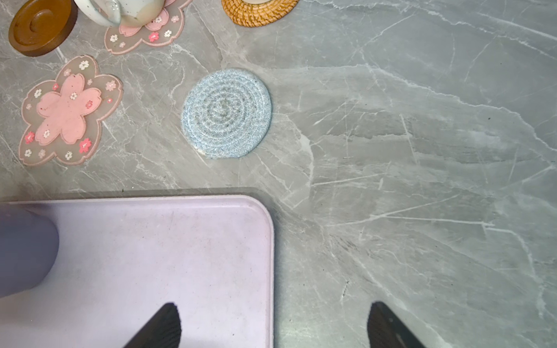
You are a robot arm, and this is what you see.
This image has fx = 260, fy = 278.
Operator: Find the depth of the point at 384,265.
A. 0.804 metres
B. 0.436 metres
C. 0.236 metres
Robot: C
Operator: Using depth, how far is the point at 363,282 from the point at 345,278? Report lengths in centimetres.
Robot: 1.5 centimetres
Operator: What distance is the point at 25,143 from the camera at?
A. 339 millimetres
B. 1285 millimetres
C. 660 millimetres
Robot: A
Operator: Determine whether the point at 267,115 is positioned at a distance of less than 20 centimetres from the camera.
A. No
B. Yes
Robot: A
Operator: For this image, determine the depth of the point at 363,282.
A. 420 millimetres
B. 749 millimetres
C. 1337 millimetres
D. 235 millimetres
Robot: D
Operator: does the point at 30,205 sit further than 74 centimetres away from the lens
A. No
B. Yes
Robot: A
